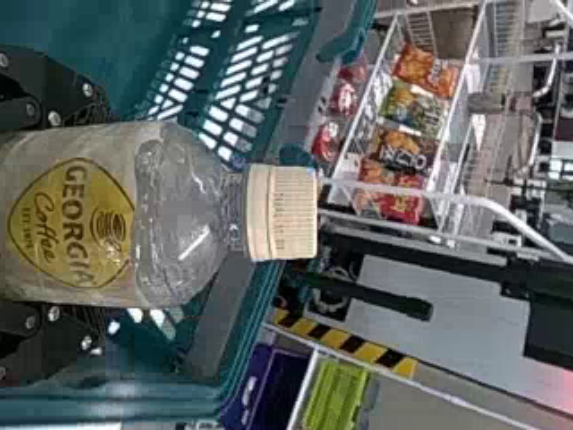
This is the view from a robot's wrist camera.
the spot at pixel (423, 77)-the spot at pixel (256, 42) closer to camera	The spot at pixel (256, 42).
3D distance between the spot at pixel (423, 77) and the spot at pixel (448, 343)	1.12 m.
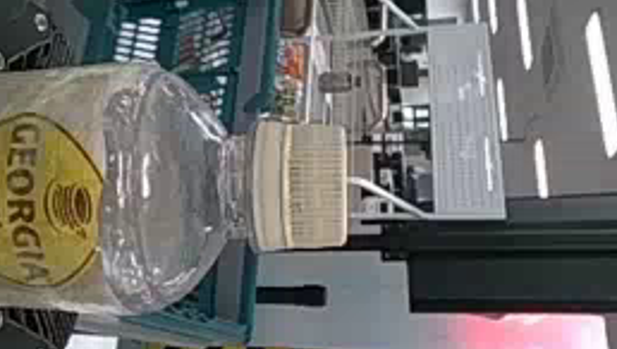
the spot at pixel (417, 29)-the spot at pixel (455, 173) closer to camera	The spot at pixel (455, 173).
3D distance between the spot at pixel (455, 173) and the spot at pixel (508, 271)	0.31 m.
